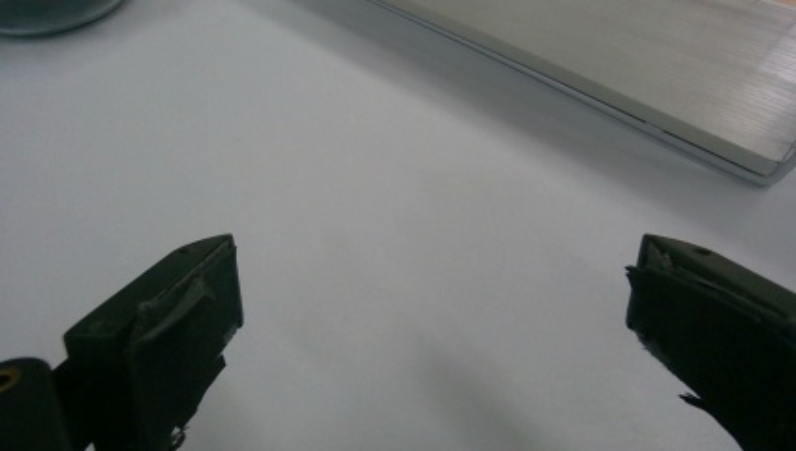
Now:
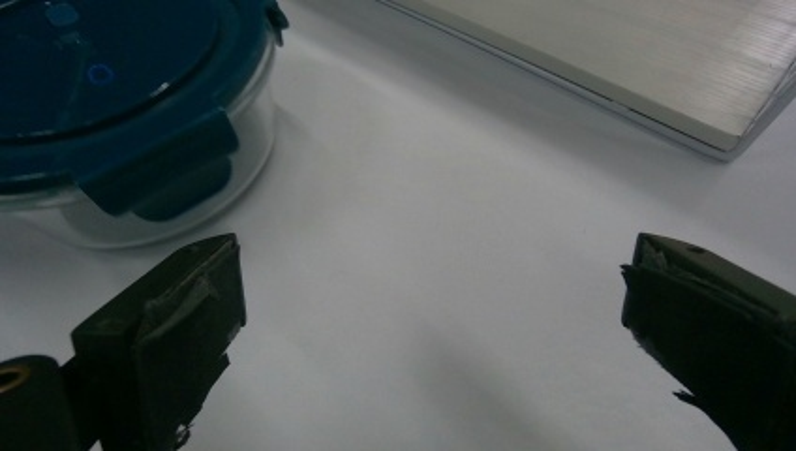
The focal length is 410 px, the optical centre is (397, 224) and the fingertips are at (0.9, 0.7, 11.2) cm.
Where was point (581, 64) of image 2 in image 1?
[611, 85]
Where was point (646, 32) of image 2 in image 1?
[678, 54]
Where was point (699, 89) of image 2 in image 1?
[735, 112]
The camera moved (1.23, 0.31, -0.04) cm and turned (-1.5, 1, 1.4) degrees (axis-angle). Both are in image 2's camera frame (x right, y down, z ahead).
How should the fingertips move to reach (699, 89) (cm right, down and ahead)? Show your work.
Match in image 1: (735, 112)
Lens distortion: small
Without the rotation = (735, 112) rotated by (1.5, -1, -1.4) degrees = (723, 94)
Parallax in x = 723 - 699 = 24 px
Pixels from centre = 723 - 397 = 326 px
Depth = (focal length · move right - pixels from centre · move ahead) / parallax = (410 · 1.23 - 326 · (-0.04)) / 24 = (504.3 - (-13.04)) / 24 = 517.34 / 24 = 21.6 cm
Right of the camera ≈ 16.1 cm
Down from the camera ≈ -7.2 cm
Offset = (right, down, depth) - fingertips = (16.1, -7.2, 21.6) - (0.9, 0.7, 11.2) = (15.2, -7.9, 10.4) cm
Between the fingers? no
